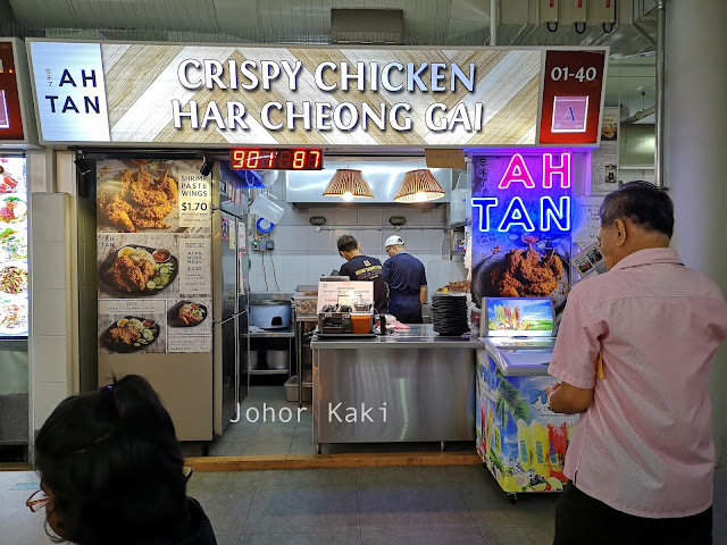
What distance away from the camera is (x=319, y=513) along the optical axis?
11.1 ft

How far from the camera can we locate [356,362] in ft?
13.9

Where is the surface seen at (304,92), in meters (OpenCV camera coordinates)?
(-0.45, -1.40, 3.88)

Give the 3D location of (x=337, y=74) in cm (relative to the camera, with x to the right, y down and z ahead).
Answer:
(-20, -153, 385)

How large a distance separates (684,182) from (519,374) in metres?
2.07

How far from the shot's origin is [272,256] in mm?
8133

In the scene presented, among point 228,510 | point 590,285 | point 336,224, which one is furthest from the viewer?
point 336,224

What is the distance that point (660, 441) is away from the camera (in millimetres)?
1502

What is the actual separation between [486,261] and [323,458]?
2.17m

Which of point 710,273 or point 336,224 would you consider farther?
point 336,224

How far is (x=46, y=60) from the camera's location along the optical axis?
365 centimetres

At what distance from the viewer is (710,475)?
5.14ft

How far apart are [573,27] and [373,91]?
2.42m

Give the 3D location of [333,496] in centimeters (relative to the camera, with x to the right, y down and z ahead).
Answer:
(-22, 163, 362)

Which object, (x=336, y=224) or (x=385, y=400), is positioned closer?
(x=385, y=400)

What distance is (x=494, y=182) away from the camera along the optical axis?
4.33 meters

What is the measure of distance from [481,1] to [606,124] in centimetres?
148

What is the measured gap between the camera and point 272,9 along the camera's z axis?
4250mm

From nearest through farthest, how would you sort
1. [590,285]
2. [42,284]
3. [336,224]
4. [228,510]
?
[590,285]
[228,510]
[42,284]
[336,224]

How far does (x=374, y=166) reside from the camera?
760cm

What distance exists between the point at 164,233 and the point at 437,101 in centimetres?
251

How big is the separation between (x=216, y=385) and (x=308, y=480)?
118 centimetres

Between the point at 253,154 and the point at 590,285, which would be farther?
the point at 253,154
